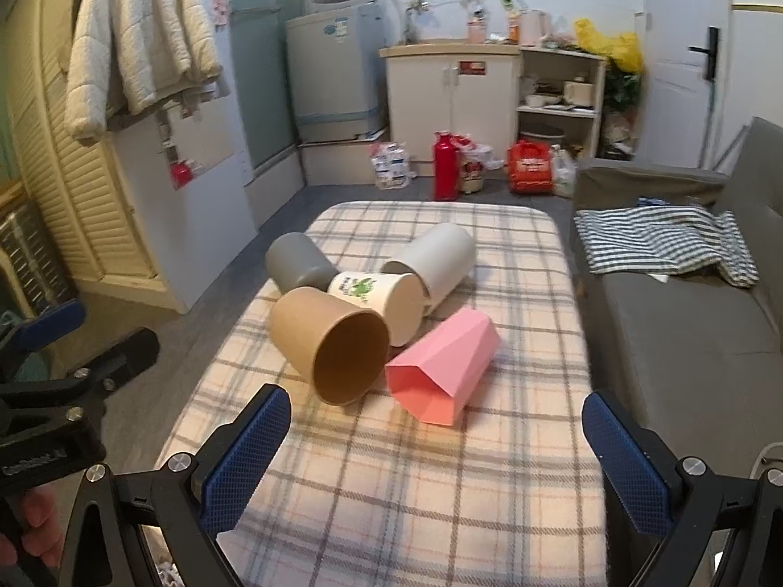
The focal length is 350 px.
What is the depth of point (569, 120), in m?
1.85
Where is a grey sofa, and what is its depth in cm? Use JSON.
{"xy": [721, 333], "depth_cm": 57.6}
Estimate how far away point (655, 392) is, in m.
0.50
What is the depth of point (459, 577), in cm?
17.7
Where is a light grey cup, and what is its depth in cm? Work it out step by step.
Pixel: (439, 260)
Endpoints: (412, 240), (459, 284)
Apparent size = √((459 - 412)² + (284 - 240)²) = 64 px
Real size ≈ 7.2 cm
Distance = focal length × real size / apparent size = 350 × 7.2 / 64 = 39.4 cm
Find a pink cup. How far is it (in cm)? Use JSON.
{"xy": [444, 375], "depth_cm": 24.8}
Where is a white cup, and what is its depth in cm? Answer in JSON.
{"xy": [380, 302], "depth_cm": 30.7}
